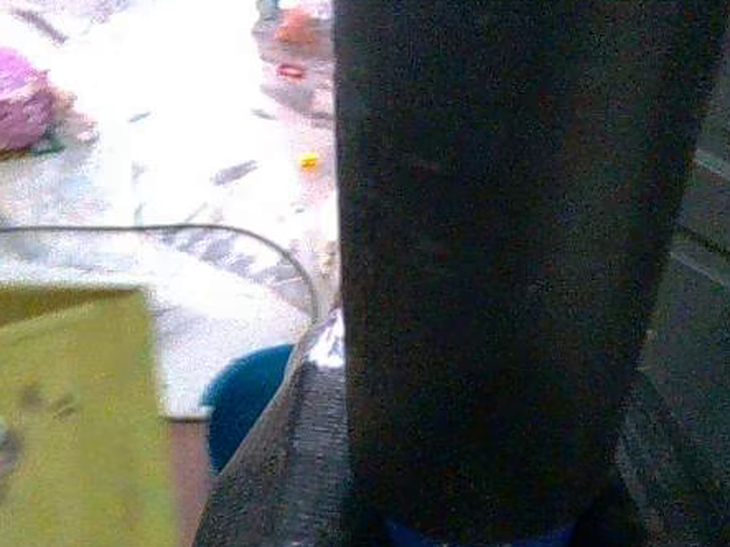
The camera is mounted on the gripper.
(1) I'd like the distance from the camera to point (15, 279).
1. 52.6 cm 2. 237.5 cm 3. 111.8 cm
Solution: 3.
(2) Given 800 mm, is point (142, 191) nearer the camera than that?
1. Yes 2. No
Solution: 2.
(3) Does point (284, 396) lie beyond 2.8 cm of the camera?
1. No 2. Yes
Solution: 2.
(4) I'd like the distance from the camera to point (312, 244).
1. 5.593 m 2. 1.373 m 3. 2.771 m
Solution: 2.
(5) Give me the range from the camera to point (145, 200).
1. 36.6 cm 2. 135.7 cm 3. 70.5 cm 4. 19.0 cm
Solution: 2.
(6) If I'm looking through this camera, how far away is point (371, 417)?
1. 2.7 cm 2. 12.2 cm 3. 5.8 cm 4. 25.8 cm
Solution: 3.
